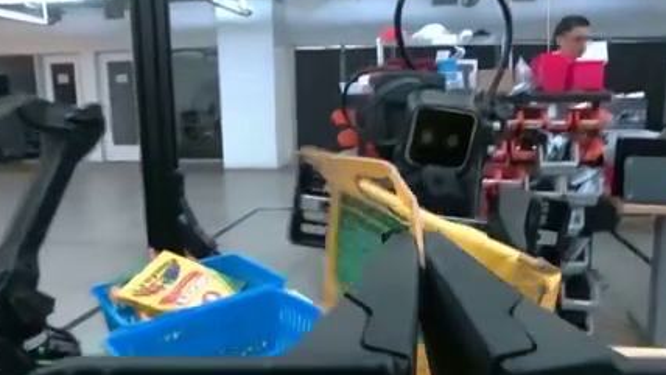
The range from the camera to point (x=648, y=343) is 2285 millimetres.
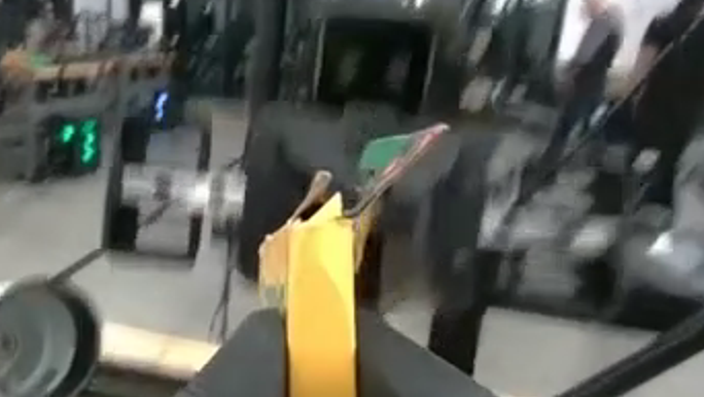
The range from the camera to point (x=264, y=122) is 222 millimetres.
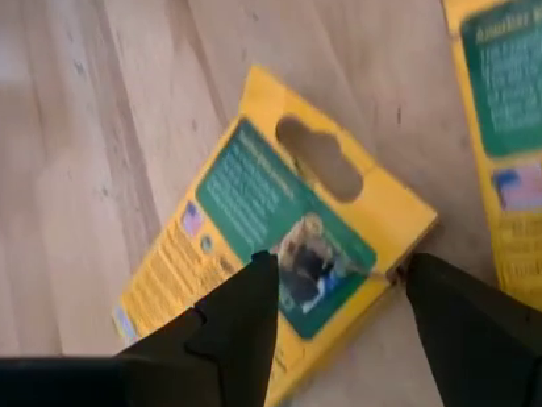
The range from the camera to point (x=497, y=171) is 88 millimetres.
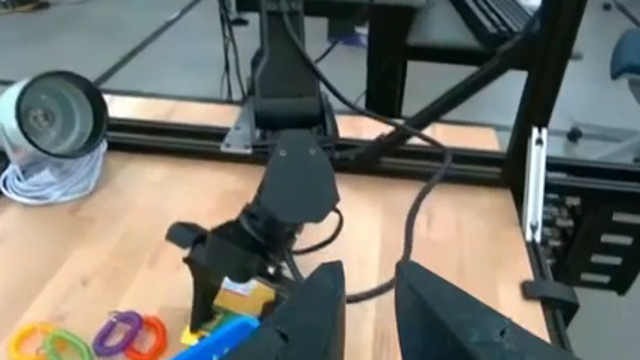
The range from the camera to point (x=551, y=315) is 530 millimetres.
